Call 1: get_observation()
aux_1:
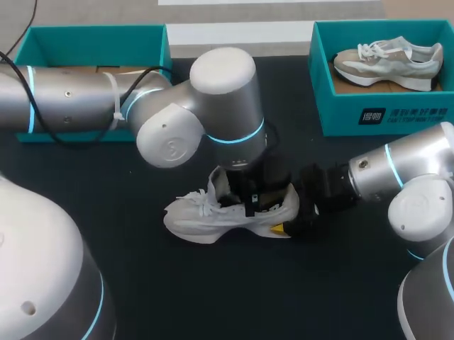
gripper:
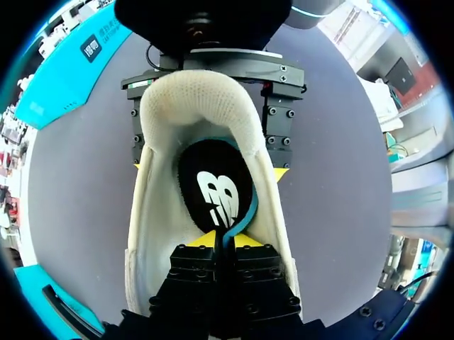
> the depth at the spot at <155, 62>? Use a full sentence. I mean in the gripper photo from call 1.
The estimated depth of the spot at <155, 62> from the camera is 184 millimetres.
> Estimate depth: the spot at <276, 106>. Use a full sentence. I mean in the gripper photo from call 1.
In camera coordinates, the spot at <276, 106> has a depth of 88 millimetres.
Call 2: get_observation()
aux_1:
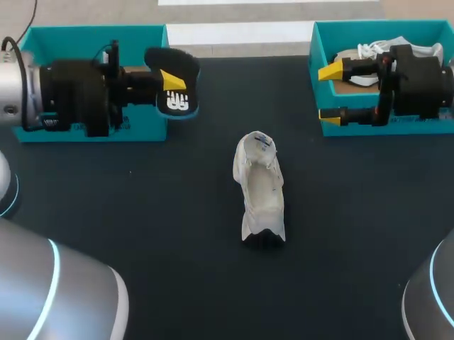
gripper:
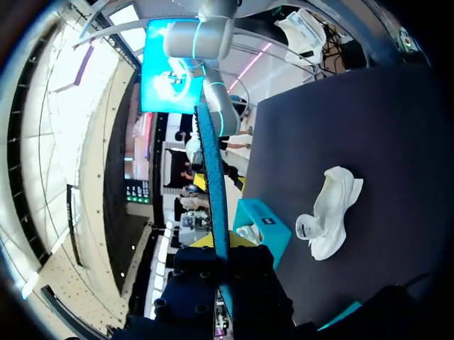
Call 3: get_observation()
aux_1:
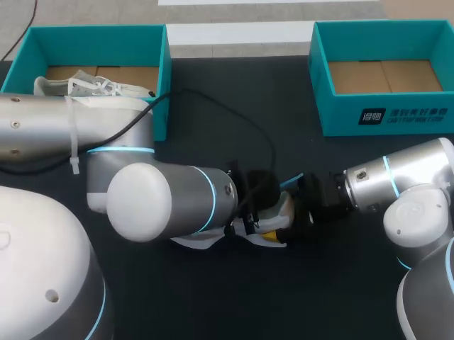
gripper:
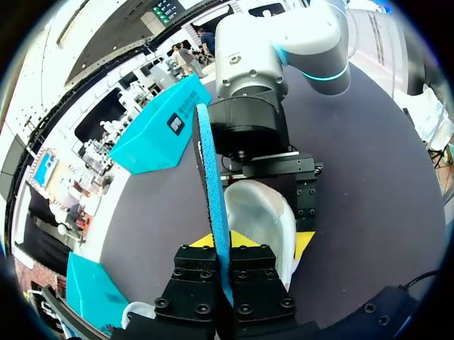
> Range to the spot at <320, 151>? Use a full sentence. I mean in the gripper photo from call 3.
As far as I can tell, the spot at <320, 151> is 225 millimetres from the camera.
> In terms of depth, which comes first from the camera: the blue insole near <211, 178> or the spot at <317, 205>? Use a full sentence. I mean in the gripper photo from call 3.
Between the blue insole near <211, 178> and the spot at <317, 205>, the one closer to the camera is the blue insole near <211, 178>.
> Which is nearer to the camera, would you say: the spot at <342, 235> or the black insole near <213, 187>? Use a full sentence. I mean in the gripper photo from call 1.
Comparing the spot at <342, 235> and the black insole near <213, 187>, the smaller distance from the camera belongs to the black insole near <213, 187>.
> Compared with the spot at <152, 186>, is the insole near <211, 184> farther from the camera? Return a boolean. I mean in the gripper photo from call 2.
False
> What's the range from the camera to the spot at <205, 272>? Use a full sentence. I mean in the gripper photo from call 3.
Seen from the camera, the spot at <205, 272> lies at a depth of 68 millimetres.
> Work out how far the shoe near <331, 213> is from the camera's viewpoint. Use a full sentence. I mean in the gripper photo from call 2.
The depth of the shoe near <331, 213> is 283 millimetres.
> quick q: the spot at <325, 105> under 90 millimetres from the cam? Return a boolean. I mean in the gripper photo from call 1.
False
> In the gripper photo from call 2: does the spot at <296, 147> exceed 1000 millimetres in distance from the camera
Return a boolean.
False
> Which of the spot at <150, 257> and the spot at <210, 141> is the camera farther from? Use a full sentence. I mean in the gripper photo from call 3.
Between the spot at <150, 257> and the spot at <210, 141>, the object deeper in the scene is the spot at <150, 257>.
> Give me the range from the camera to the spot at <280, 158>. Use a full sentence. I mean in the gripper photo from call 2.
The distance between the lens and the spot at <280, 158> is 707 millimetres.
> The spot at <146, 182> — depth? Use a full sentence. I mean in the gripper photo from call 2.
The range from the camera to the spot at <146, 182> is 6131 millimetres.
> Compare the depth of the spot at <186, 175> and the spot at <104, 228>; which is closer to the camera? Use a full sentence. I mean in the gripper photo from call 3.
Comparing the spot at <186, 175> and the spot at <104, 228>, the smaller distance from the camera belongs to the spot at <186, 175>.
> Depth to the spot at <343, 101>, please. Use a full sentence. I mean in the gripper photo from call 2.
The spot at <343, 101> appears at a camera distance of 328 millimetres.
